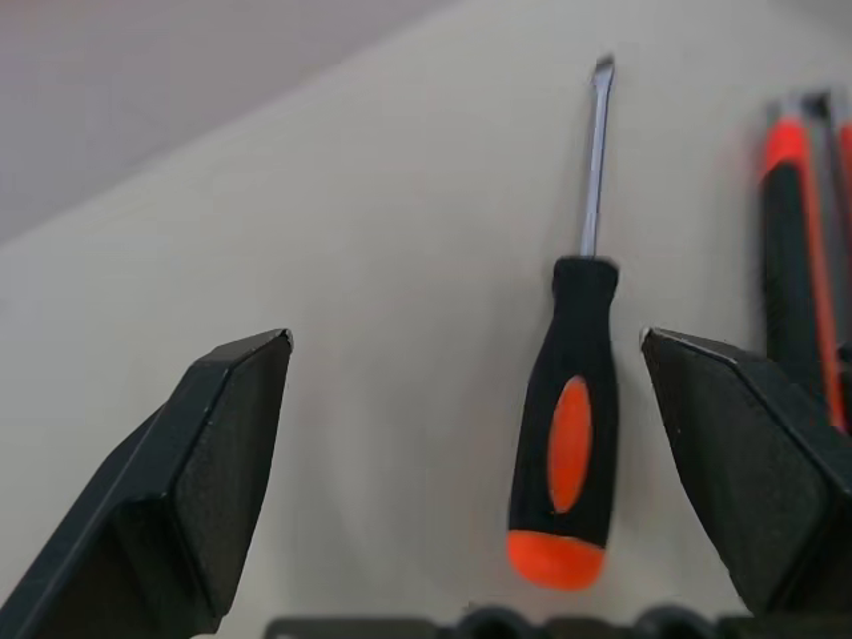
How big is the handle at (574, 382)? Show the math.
Physical size: about 8.3 cm
Opposite edges: (551, 588), (588, 259)
Size in pixels = sqrt((588 - 551)^2 + (588 - 259)^2) = 331 px
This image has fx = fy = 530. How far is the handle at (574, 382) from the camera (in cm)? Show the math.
Depth = focal length * physical size / size in pixels = 530 * 8.3 / 331 = 13.3 cm
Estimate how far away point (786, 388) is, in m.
0.07
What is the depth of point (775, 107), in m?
0.17
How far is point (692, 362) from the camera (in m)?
0.09
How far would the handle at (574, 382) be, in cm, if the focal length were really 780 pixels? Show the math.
Depth = focal length * physical size / size in pixels = 780 * 8.3 / 331 = 19.6 cm
